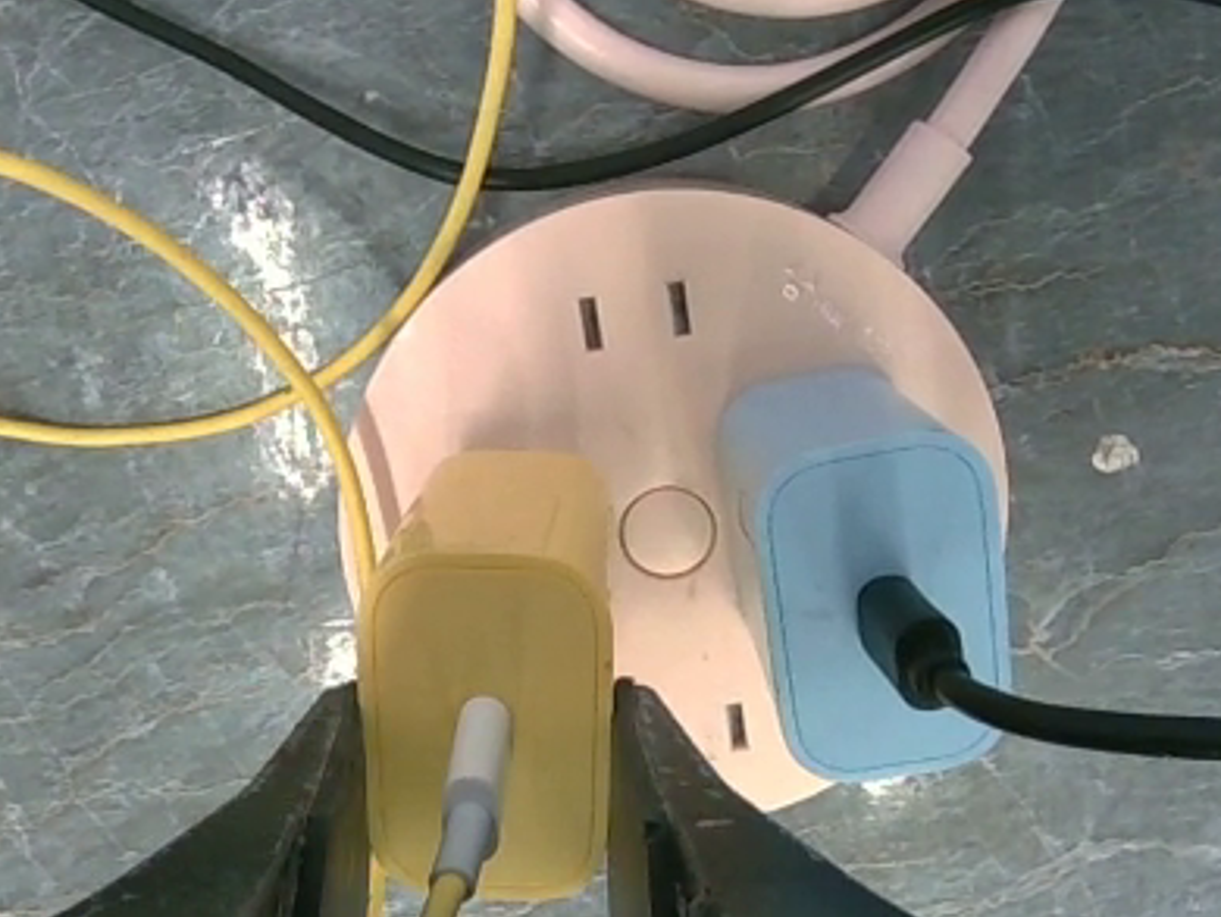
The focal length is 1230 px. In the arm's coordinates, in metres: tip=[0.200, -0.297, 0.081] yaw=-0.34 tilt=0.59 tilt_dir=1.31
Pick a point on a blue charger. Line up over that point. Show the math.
Blue charger: pixel (856, 489)
Going straight down, the gripper lands at: (495, 718)
Error right in the picture ≈ 0.041 m
Error up in the picture ≈ 0.029 m
Picture right, in the arm's axes = (cos(yaw), sin(yaw)) = (cos(-0.34), sin(-0.34)) = (0.943, -0.333)
Picture up, in the arm's axes = (-sin(yaw), cos(yaw)) = (0.333, 0.943)
Move = error right × picture right + error up × picture up = 0.041 × (0.943, -0.333) + 0.029 × (0.333, 0.943) = (0.048, 0.014) m
Goal = tip + move = (0.200, -0.297) + (0.048, 0.014) = (0.248, -0.283) m
Length of the move = √(0.048² + 0.014²) = 0.050 m
Lined up before the move (within 0.02 m)? 0.050 ≥ 0.02, so no
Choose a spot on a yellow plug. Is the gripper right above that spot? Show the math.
Yellow plug: pixel (486, 599)
Going straight down, the gripper lands at: (495, 718)
Error right in the picture ≈ 0.000 m
Error up in the picture ≈ 0.020 m
Picture right, in the arm's axes = (cos(yaw), sin(yaw)) = (cos(-0.34), sin(-0.34)) = (0.943, -0.333)
Picture up, in the arm's axes = (-sin(yaw), cos(yaw)) = (0.333, 0.943)
Move = error right × picture right + error up × picture up = 0.000 × (0.943, -0.333) + 0.020 × (0.333, 0.943) = (0.007, 0.019) m
Goal = tip + move = (0.200, -0.297) + (0.007, 0.019) = (0.207, -0.278) m
Length of the move = √(0.007² + 0.019²) = 0.02025 m
Lined up (within 0.02 m)? 0.02025 ≥ 0.02, so no
